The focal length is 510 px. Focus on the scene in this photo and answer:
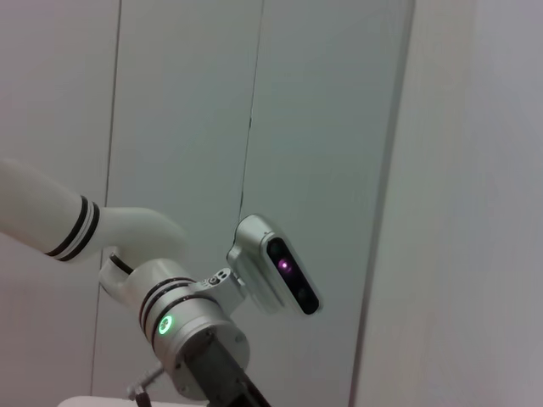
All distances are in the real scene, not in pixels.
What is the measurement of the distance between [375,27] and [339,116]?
0.720 feet

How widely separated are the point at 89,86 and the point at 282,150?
0.492m

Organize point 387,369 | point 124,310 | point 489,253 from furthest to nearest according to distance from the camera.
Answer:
point 124,310
point 387,369
point 489,253

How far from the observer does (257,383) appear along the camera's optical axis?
52.85 inches

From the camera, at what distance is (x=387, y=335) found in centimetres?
109.2

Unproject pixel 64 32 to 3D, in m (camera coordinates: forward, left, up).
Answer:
(1.233, 0.504, 0.411)

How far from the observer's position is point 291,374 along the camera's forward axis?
4.373 ft

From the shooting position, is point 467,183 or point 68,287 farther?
point 68,287

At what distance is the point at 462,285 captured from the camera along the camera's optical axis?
0.784m

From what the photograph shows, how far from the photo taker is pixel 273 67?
123.2 centimetres

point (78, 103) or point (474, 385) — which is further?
point (78, 103)

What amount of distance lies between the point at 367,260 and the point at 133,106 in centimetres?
68.7

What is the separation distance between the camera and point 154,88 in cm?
124.7

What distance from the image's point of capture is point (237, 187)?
1274 millimetres

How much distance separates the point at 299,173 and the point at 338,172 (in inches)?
3.84

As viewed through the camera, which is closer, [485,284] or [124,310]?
[485,284]

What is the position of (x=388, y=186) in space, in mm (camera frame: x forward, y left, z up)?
(1197, -258, 45)

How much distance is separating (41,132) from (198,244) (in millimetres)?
474

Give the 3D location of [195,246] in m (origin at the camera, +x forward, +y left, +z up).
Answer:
(1.303, 0.207, -0.104)

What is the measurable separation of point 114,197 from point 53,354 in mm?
461

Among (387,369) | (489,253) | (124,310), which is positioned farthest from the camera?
(124,310)

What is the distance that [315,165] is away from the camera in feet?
4.126

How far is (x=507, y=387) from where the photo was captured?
652 millimetres
